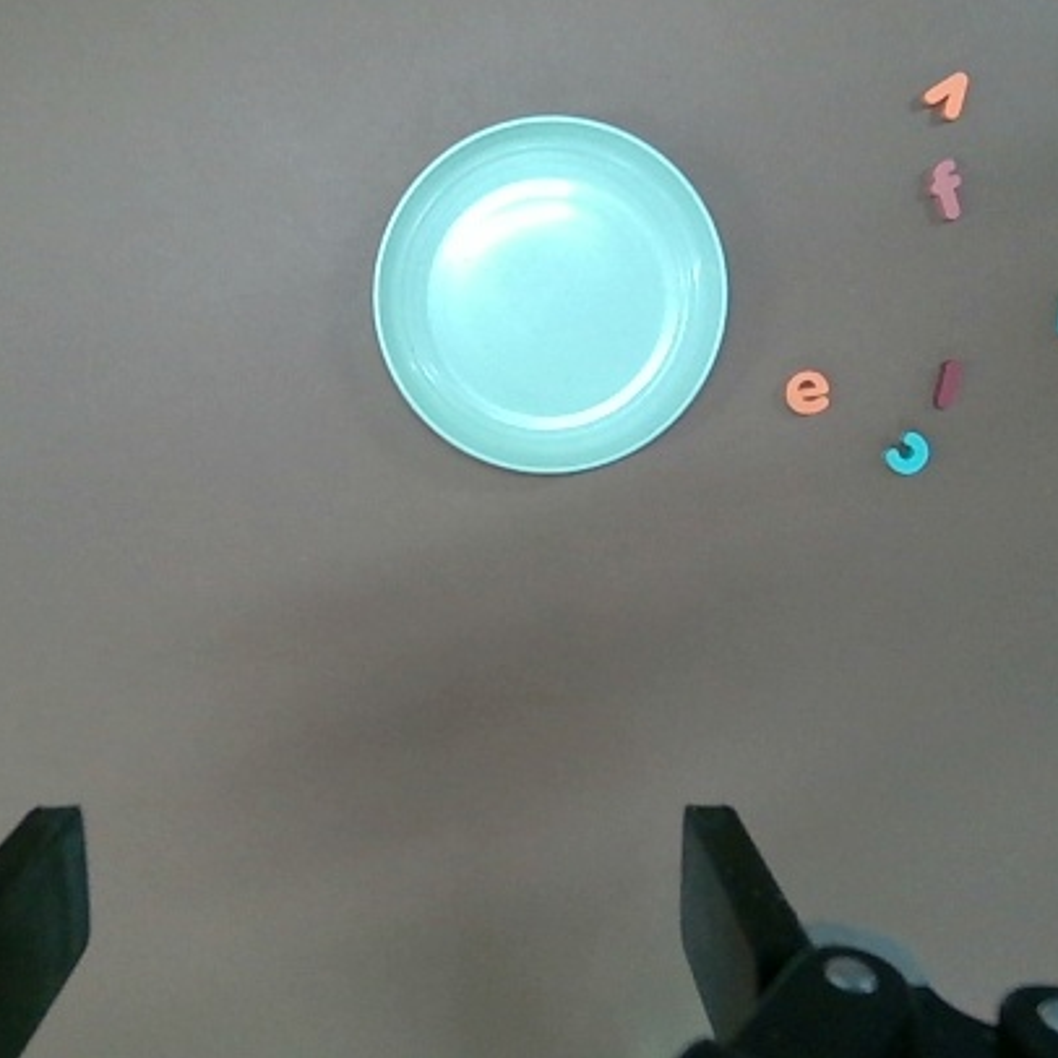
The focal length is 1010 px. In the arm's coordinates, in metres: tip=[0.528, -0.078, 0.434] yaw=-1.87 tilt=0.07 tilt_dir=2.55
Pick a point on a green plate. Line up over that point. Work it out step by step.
Green plate: at (553, 298)
Where the gripper would land: (449, 439)
Offset right in the image ≈ 0.061 m
Offset up in the image ≈ 0.077 m
Image right, in the arm's axes = (cos(yaw), sin(yaw)) = (cos(-1.87), sin(-1.87)) = (-0.295, -0.956)
Image up, in the arm's axes = (-sin(yaw), cos(yaw)) = (0.956, -0.295)
Move = offset right × image right + offset up × image up = 0.061 × (-0.295, -0.956) + 0.077 × (0.956, -0.295) = (0.056, -0.081) m
New position = tip + move = (0.528, -0.078) + (0.056, -0.081) = (0.584, -0.159) m
Distance to move = √(0.056² + (-0.081)²) = 0.098 m
Already lined up (within 0.02 m)? 0.098 ≥ 0.02, so no
